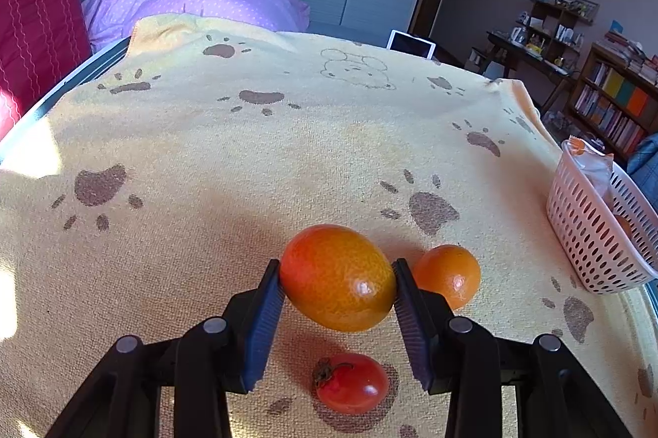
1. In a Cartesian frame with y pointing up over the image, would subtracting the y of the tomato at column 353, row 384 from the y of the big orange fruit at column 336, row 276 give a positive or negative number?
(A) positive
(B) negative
(A) positive
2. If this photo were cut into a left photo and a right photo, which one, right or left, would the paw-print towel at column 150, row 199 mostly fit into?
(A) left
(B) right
(A) left
